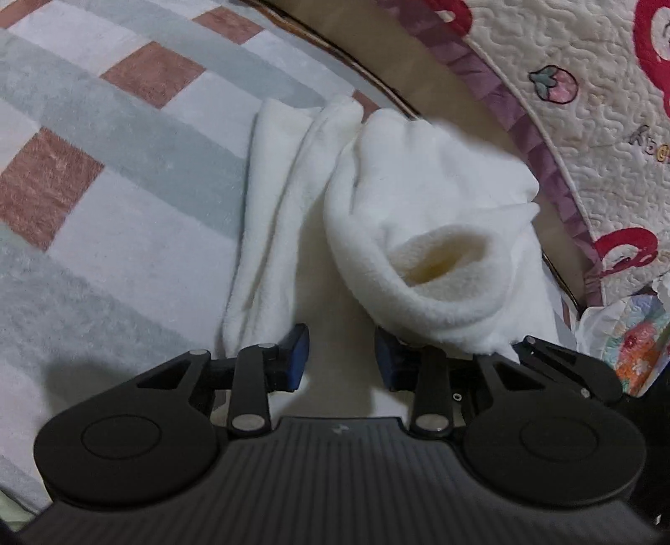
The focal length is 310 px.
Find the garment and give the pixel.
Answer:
(418,234)

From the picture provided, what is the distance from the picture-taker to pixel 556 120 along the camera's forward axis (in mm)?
343

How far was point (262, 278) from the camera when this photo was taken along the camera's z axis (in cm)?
15.9

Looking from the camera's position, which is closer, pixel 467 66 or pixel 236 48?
pixel 236 48

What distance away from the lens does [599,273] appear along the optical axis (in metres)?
0.500

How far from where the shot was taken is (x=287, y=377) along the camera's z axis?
0.098 metres

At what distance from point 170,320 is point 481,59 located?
1.447ft

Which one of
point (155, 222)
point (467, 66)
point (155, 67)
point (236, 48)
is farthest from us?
point (467, 66)

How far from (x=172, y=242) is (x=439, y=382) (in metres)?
0.151

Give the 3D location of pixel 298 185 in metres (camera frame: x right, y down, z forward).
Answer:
(-0.024, -0.045, 0.182)

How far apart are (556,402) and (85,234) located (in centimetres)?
20.8

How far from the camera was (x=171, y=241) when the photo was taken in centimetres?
15.8

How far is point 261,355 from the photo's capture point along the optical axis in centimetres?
9.8

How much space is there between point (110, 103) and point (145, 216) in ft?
0.320

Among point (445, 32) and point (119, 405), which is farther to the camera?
point (445, 32)

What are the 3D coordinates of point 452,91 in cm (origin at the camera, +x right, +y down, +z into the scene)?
(16.2, -23.7, 37.3)

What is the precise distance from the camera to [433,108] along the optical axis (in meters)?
0.404

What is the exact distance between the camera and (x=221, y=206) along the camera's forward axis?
0.606 feet
